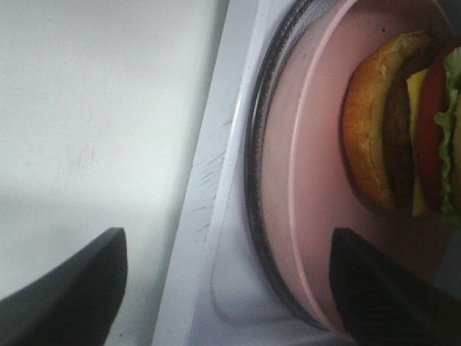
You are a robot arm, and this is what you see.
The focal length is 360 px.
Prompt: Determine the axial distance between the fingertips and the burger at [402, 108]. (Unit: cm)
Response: 8.3 cm

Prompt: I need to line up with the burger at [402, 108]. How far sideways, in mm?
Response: 91 mm to the right

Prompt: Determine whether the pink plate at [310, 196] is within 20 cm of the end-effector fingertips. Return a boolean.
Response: true

